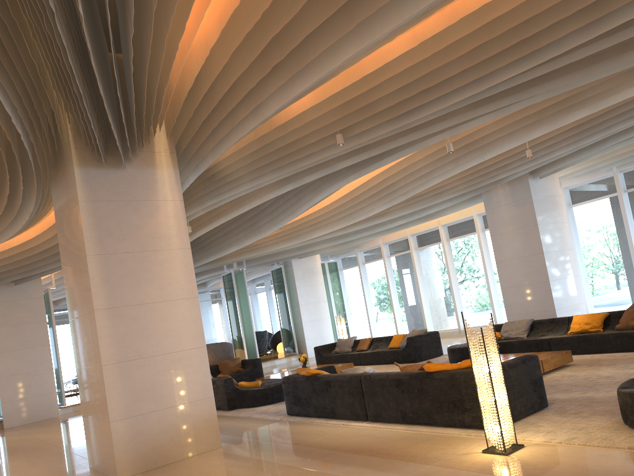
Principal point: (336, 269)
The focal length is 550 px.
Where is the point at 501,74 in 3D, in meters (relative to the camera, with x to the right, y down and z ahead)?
(1.77, -2.09, 5.88)

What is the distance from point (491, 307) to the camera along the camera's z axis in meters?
15.9

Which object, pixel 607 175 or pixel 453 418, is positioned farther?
pixel 607 175

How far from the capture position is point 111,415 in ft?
19.9

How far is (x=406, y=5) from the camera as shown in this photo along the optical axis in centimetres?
421

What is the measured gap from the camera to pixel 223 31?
16.6ft

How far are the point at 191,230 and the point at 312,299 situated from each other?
8.93m

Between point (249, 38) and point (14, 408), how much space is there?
41.3 ft

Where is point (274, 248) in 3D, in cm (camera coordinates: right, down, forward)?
(-180, -61, 1604)

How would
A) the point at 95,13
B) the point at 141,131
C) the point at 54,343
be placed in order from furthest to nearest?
1. the point at 54,343
2. the point at 141,131
3. the point at 95,13

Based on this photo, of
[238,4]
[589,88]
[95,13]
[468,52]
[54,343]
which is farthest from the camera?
[54,343]

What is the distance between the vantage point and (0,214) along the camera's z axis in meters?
8.11

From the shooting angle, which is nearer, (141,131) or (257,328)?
(141,131)

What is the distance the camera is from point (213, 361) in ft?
66.3

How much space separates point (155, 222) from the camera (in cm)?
673

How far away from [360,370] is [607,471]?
3743 mm

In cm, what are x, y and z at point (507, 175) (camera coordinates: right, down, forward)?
(348, -190, 1114)

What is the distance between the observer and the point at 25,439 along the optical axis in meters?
10.9

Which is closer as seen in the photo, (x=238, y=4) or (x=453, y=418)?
(x=238, y=4)

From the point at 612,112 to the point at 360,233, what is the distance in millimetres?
8814

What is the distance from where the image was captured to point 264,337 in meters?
22.2

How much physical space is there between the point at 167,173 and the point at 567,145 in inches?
274

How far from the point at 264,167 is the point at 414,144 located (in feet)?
7.33
